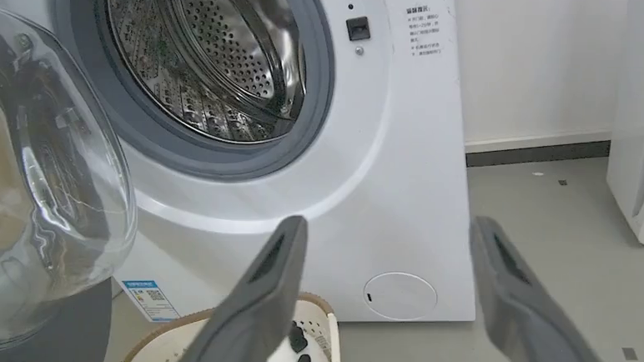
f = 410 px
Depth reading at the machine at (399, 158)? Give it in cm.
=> 48.3
